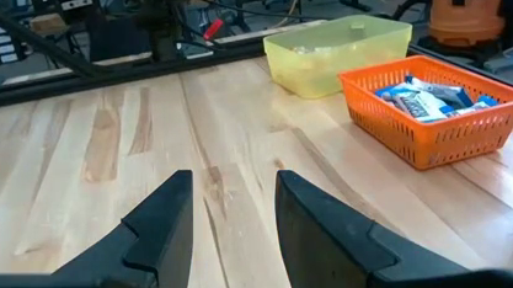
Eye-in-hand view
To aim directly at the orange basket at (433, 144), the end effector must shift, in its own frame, down.
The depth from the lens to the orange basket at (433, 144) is 0.347 m.
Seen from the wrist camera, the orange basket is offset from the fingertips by 0.186 m to the right.
